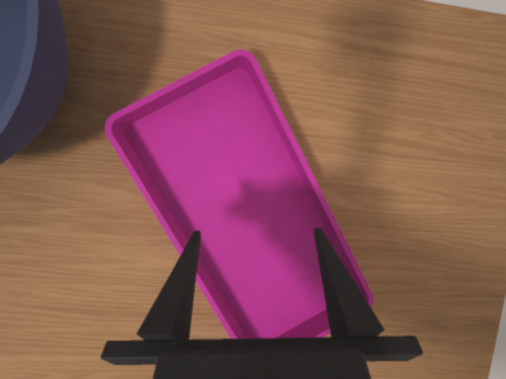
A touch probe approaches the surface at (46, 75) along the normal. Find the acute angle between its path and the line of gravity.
72 deg

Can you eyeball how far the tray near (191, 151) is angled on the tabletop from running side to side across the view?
62 deg

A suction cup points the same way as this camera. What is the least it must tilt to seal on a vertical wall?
82 deg

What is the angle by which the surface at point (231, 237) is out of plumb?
90 deg

